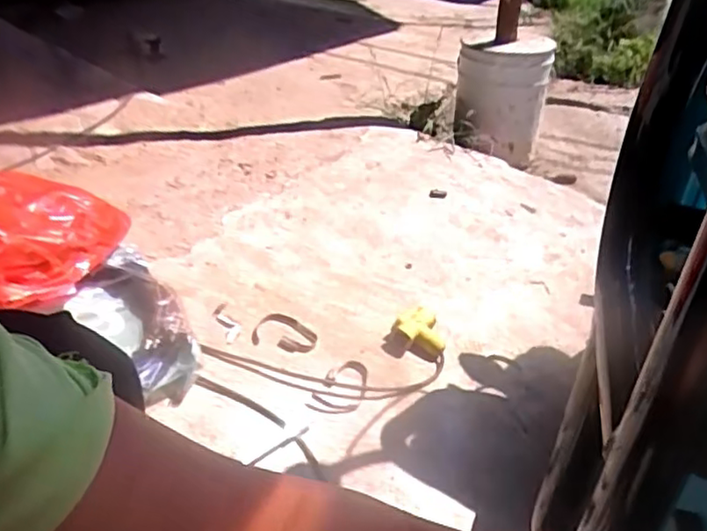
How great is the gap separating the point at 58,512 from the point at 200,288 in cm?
92.5

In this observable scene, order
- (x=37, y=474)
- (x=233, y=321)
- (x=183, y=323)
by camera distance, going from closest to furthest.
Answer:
(x=37, y=474)
(x=183, y=323)
(x=233, y=321)

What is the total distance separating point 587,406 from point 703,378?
221mm

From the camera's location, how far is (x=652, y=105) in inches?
20.19

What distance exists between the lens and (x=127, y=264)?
1.085 metres

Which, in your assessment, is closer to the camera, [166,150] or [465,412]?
[465,412]

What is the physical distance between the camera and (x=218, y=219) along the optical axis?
1272mm

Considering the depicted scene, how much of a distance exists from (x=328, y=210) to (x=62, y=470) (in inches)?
48.28

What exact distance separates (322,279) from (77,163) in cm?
65.4

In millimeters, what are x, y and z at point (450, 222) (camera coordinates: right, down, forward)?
(224, -99, 1498)

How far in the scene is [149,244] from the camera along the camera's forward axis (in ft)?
3.885

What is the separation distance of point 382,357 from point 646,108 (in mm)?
626

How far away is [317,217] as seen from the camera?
1373 millimetres

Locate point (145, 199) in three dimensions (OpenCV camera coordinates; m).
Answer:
(-0.433, -0.138, 1.343)

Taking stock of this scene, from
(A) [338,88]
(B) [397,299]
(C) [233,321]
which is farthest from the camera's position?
(A) [338,88]

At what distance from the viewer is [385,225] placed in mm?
1418

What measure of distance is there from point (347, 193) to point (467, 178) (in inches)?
16.66

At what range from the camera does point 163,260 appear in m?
1.147

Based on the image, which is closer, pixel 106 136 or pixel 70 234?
pixel 70 234

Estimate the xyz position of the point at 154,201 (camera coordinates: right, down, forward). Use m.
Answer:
(-0.411, -0.131, 1.334)

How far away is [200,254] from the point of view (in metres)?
1.168

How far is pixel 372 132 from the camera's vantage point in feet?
5.778
